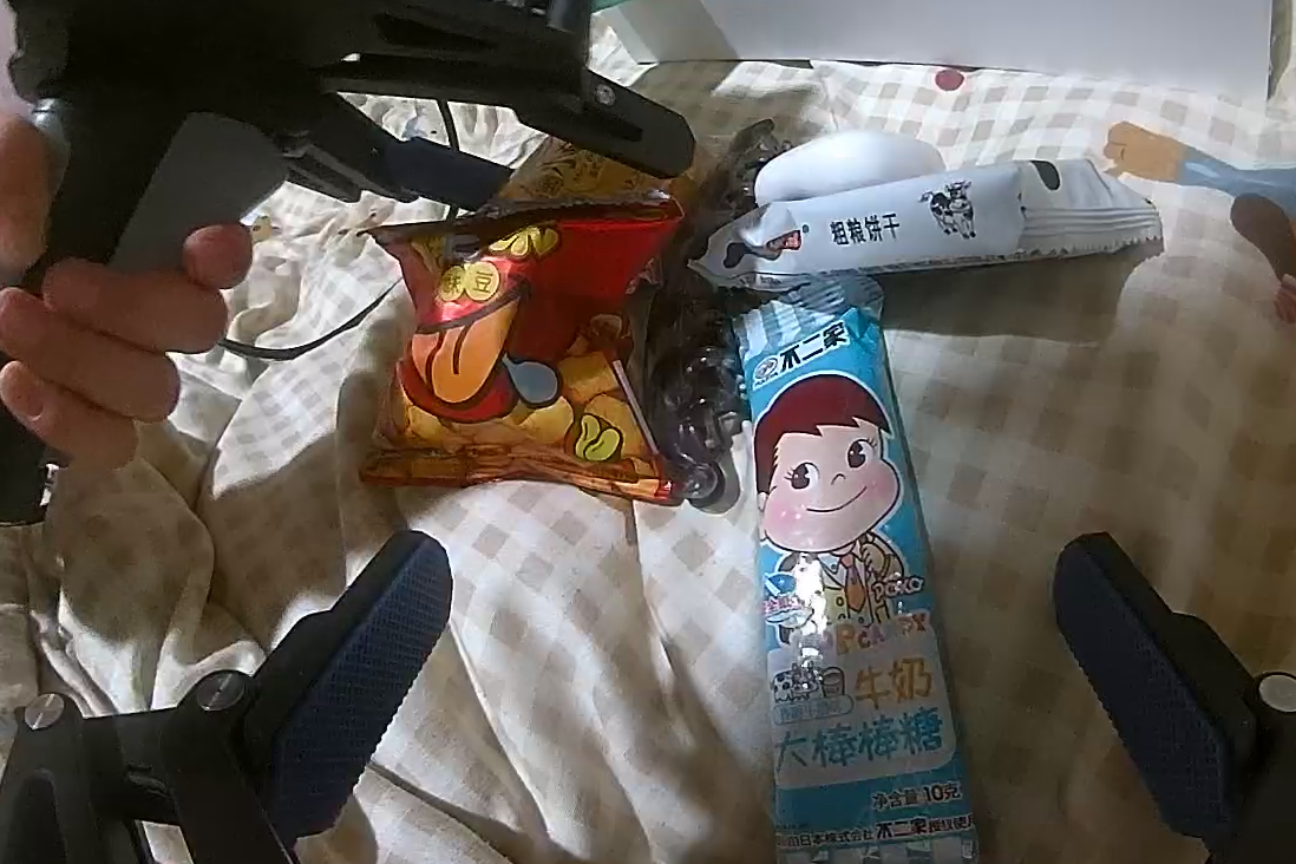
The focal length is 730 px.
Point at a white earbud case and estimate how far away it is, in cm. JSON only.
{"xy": [850, 156], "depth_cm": 17.6}
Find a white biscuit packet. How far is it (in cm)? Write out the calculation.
Pixel: (921, 227)
Endpoints: (920, 176), (930, 270)
Span in pixels = √((930 - 920)² + (270 - 176)²) = 95 px
True span ≈ 1.7 cm
Depth = focal length · true span / span in pixels = 730 · 1.7 / 95 = 13.1 cm
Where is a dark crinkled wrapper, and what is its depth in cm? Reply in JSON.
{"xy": [695, 370], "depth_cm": 18.0}
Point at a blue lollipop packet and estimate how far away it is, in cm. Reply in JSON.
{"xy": [850, 581], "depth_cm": 13.2}
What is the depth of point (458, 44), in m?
0.125
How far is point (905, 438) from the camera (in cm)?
14.6
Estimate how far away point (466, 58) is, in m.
0.129
